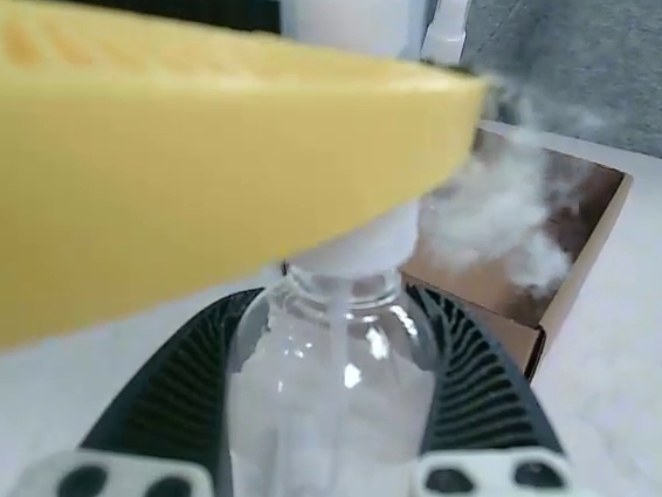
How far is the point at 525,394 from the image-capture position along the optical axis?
0.092 metres

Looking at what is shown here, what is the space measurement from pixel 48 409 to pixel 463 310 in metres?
0.234

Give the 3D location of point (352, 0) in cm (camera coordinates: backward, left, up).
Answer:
(-6.5, -0.3, 3.1)

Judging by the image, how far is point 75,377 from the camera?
27.9cm

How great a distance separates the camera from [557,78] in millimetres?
422

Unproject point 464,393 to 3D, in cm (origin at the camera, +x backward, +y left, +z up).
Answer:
(-9.4, -2.4, -2.6)

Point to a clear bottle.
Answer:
(329,419)

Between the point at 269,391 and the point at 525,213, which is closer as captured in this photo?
the point at 269,391

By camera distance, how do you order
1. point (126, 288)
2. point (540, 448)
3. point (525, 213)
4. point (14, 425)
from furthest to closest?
point (525, 213) > point (14, 425) > point (540, 448) > point (126, 288)

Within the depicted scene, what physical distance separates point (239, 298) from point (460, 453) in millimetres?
62

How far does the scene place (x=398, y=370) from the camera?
4.26 inches

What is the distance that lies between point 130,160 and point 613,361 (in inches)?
11.13

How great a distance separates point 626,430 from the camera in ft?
0.784

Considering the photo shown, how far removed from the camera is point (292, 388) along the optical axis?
108mm

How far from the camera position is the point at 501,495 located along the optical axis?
0.072m

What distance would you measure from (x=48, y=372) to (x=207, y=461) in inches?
9.44

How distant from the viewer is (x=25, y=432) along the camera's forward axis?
0.256 metres

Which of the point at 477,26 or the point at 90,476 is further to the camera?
the point at 477,26
